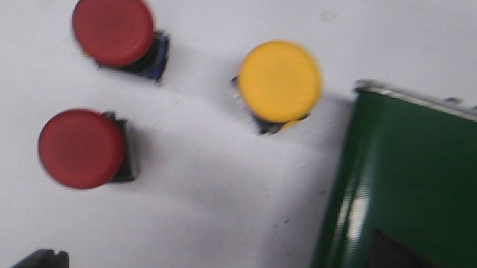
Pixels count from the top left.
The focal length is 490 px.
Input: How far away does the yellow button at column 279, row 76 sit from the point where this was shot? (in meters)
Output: The camera is 0.224 meters from the yellow button at column 279, row 76.
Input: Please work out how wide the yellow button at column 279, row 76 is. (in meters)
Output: My estimate is 0.038 meters.
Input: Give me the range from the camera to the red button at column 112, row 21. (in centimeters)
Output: About 22.5 centimeters from the camera.
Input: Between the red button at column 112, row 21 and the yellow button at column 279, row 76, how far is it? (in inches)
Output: Straight line: 3.2 inches.
